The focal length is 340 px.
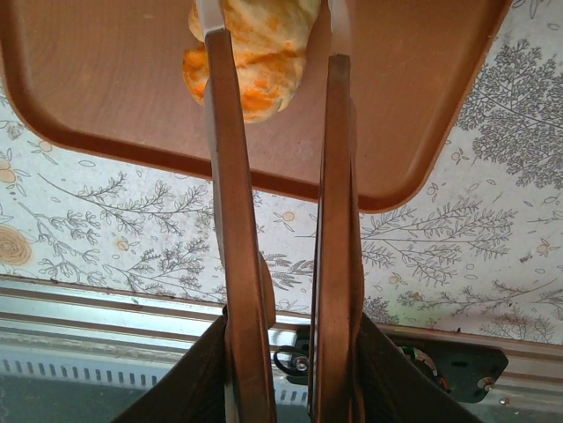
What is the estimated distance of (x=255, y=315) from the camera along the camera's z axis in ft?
0.255

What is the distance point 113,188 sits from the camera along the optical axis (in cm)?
24.7

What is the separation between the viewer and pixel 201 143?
0.227m

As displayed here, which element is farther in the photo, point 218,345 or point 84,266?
point 84,266

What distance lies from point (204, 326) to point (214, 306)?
1.01 inches

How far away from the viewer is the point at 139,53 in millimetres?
201

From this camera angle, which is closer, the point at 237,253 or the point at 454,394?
the point at 237,253

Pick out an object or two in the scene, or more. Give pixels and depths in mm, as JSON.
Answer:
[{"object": "pastry", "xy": [262, 70], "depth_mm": 165}]

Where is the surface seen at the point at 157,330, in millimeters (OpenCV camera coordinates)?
(-115, 106, 313)

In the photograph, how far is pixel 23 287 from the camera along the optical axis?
0.959ft

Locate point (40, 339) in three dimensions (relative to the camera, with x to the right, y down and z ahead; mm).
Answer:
(-227, 117, 317)

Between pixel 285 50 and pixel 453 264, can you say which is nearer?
pixel 285 50

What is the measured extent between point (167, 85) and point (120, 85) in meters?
0.029

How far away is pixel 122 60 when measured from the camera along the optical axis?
0.203m

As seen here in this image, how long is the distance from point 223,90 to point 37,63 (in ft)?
0.603

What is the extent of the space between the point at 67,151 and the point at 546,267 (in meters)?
0.377

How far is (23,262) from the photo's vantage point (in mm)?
281

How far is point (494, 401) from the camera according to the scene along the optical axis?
13.88 inches
